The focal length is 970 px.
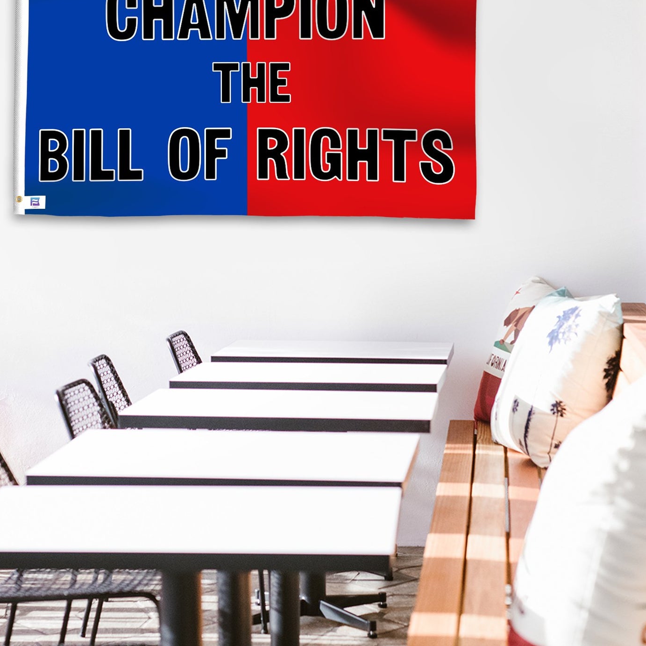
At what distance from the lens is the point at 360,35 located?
13.8ft

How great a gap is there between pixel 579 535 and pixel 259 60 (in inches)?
125

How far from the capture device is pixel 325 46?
4.22 metres

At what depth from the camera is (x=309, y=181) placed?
14.0ft

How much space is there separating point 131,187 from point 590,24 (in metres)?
2.12

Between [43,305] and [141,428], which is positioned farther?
[43,305]

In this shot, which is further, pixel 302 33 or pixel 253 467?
pixel 302 33

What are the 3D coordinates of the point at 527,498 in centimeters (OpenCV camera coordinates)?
(61, 52, 291)

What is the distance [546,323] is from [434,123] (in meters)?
1.31

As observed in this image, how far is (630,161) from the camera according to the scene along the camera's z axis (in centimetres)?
413

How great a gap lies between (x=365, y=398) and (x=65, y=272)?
1.99 meters

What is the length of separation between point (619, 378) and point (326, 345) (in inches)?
56.5

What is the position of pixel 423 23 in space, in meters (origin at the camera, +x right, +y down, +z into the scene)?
(0.43, -1.29, 4.16)

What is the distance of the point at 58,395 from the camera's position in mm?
2903

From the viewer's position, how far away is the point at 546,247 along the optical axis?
13.8ft

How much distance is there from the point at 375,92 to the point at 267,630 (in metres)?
2.25

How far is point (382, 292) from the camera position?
4322mm

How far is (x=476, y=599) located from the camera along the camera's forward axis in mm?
2150

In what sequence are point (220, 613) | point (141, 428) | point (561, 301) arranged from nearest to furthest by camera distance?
point (220, 613) < point (141, 428) < point (561, 301)

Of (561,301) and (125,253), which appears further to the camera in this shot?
(125,253)

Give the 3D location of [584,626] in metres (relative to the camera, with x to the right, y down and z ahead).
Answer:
(0.41, 0.47, 1.53)

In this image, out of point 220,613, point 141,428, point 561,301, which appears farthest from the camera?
point 561,301

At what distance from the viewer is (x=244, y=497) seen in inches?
79.2
